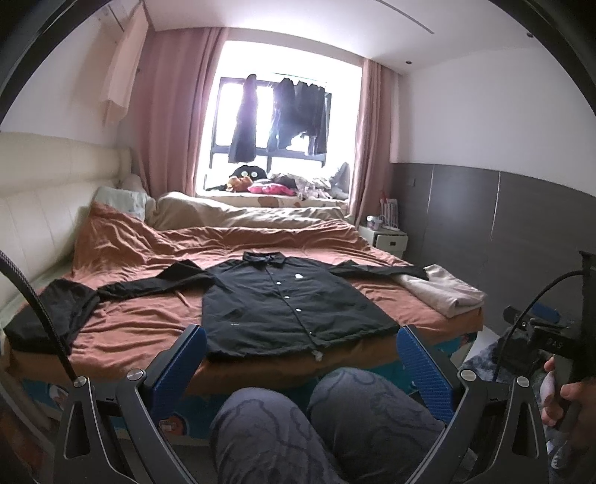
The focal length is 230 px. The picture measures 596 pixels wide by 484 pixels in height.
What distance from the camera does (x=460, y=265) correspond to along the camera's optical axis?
1520 millimetres

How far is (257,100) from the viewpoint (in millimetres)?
1995

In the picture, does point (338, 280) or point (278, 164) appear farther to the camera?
point (278, 164)

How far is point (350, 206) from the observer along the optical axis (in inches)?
86.80

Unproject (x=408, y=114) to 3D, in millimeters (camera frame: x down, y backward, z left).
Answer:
(-1509, -1876, -1143)

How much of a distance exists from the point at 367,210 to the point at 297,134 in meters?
1.110

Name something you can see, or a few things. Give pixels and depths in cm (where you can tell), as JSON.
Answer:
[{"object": "bed", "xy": [157, 301], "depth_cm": 58.9}, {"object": "flat black shirt", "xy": [283, 302], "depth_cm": 65.8}, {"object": "window", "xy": [264, 118]}]

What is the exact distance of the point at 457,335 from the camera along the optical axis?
65.5cm

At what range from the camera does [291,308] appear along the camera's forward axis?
0.612 metres

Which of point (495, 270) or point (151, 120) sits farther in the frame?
point (151, 120)

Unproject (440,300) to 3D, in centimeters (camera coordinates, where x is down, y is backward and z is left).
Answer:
(15.1, -69.1, -49.4)

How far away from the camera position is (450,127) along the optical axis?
1.444 meters

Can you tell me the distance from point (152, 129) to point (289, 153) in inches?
70.27

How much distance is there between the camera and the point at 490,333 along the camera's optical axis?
115.5 centimetres

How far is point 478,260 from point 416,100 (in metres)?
1.698

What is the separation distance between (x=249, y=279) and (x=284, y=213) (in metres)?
0.880

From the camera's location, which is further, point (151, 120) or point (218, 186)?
point (218, 186)

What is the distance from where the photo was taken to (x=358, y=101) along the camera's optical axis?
75.20 inches
